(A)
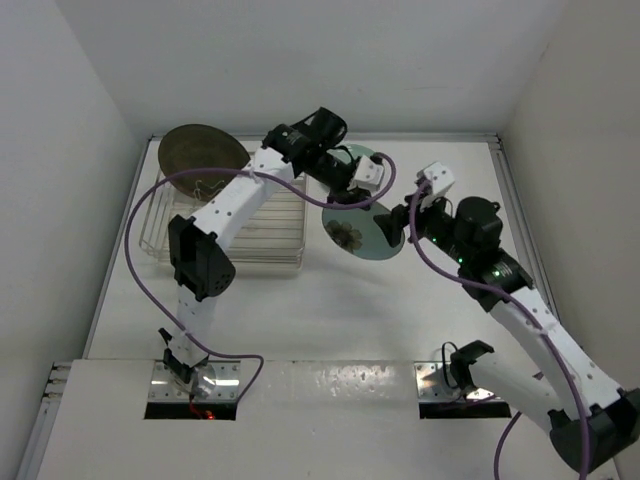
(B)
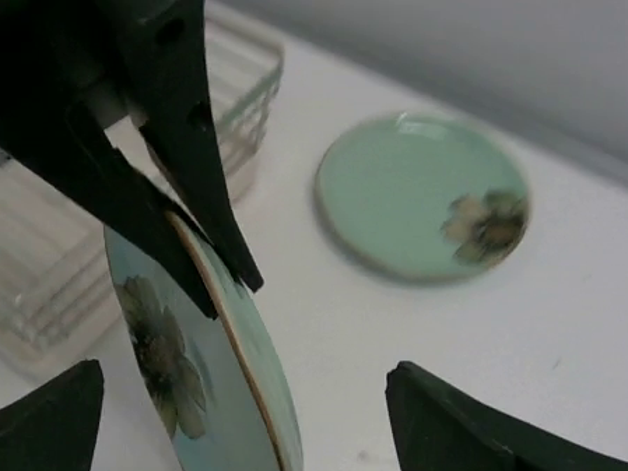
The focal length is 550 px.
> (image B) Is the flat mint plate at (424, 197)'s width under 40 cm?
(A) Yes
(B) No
(A)
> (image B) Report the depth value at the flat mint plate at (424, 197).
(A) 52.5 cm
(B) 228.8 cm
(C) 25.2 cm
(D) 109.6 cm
(A)
